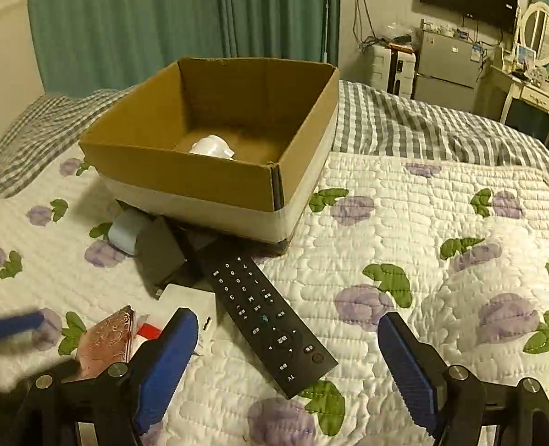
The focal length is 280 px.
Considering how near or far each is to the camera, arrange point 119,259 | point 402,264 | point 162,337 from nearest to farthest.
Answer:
1. point 162,337
2. point 402,264
3. point 119,259

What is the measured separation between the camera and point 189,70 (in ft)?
1.084

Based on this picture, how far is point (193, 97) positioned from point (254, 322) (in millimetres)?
318

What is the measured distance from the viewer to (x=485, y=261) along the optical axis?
18.6cm

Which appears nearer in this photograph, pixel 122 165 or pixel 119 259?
pixel 122 165

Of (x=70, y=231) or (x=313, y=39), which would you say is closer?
(x=70, y=231)

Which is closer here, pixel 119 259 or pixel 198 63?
pixel 119 259

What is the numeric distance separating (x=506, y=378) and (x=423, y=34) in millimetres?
1789

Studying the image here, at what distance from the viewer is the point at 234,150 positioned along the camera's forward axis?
0.354 meters

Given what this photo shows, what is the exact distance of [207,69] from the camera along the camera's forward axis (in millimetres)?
324

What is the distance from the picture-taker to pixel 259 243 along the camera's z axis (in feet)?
0.823

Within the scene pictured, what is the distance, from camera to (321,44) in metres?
1.822

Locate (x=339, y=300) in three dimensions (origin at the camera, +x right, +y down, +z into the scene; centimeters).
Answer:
(5.1, 6.1, 21.3)

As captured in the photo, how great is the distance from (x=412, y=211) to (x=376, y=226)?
0.160 feet

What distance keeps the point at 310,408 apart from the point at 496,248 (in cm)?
20.4

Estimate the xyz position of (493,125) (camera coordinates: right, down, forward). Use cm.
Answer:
(43.0, -20.1, 41.2)

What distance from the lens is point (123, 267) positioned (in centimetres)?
26.1

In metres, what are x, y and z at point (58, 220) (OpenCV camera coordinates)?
(-0.285, -0.008, 0.292)

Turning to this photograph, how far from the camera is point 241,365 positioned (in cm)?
18.8

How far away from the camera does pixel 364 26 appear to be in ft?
5.210

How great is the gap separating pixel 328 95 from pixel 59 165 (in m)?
0.417

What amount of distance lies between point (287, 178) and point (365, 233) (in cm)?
10.9

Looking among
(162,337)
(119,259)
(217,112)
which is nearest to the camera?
(162,337)
